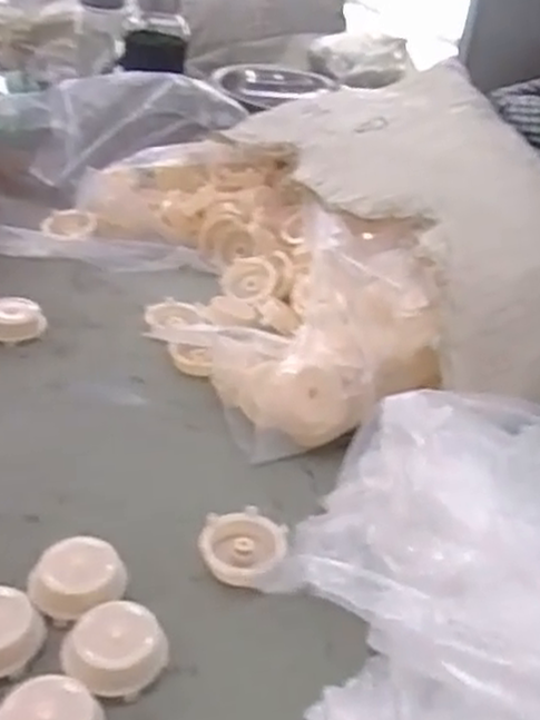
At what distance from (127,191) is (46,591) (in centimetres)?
51.7

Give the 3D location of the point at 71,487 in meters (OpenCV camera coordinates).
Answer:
(-0.134, 0.085, 0.619)

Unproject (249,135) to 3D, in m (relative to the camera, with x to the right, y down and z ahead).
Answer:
(-0.022, -0.261, 0.962)

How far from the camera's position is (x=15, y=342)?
29.78 inches

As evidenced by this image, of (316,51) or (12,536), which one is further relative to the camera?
(316,51)

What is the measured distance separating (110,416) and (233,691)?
26.4 centimetres

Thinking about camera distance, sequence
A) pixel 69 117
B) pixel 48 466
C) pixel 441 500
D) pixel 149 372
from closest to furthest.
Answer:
pixel 441 500, pixel 48 466, pixel 149 372, pixel 69 117

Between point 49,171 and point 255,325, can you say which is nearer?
point 255,325

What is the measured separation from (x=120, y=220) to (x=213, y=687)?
0.561 meters

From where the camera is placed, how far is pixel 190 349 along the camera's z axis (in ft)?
2.472

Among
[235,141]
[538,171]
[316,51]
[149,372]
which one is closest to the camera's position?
[149,372]

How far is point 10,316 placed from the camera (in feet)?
2.516

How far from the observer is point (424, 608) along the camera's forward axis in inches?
15.47

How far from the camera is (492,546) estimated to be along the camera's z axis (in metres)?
0.411

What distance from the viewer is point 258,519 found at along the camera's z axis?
0.585 metres

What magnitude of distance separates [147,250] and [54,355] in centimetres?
20.7

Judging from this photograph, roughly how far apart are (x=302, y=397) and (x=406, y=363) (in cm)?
8.7

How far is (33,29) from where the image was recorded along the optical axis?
69.55 inches

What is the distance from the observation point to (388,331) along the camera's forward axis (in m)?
0.674

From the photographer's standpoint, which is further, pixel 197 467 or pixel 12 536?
pixel 197 467

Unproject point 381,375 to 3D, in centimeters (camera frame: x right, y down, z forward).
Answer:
(8.7, 1.0, 65.5)

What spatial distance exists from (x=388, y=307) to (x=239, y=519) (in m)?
0.211

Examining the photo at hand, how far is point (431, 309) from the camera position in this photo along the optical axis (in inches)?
25.18
